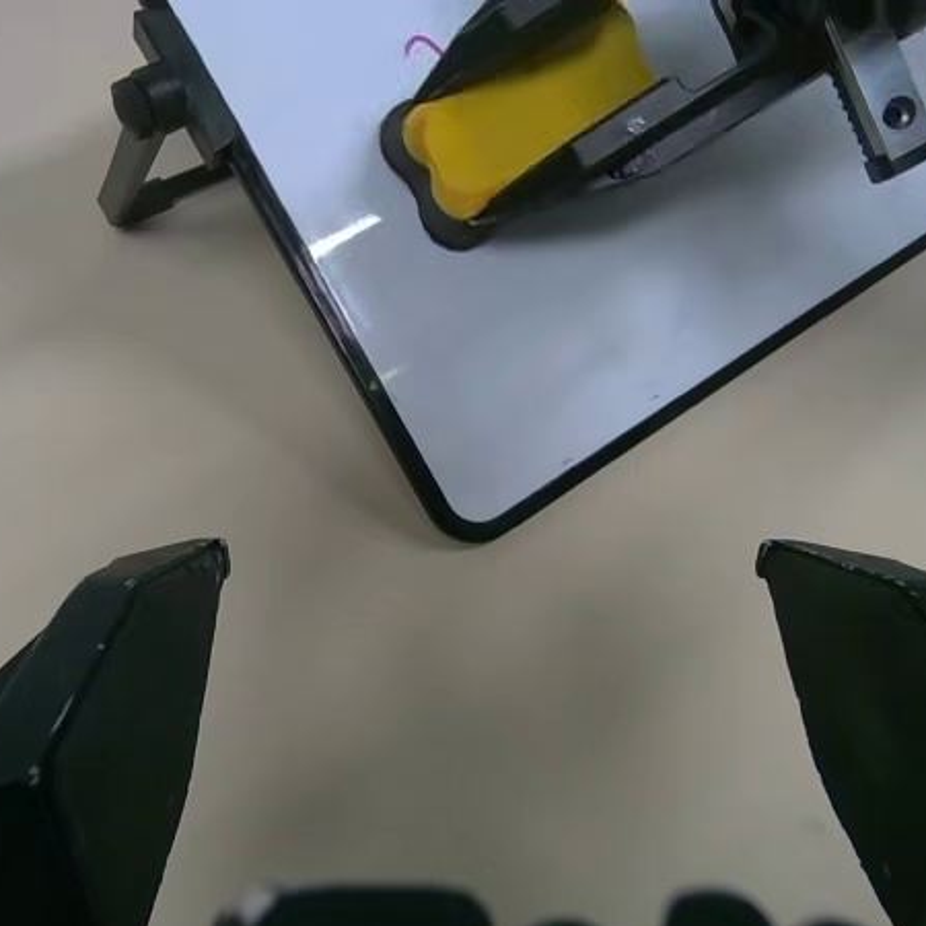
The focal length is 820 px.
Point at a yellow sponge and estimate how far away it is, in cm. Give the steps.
Location: (478, 138)
Endpoints: (429, 170), (645, 59)
Size in pixels = √((645 - 429)² + (170 - 59)²) = 243 px
Physical size ≈ 5.7 cm
Distance = focal length · physical size / size in pixels = 820 · 5.7 / 243 = 19.2 cm
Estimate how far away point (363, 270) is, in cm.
18.7
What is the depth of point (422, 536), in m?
0.203
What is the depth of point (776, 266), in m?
0.225
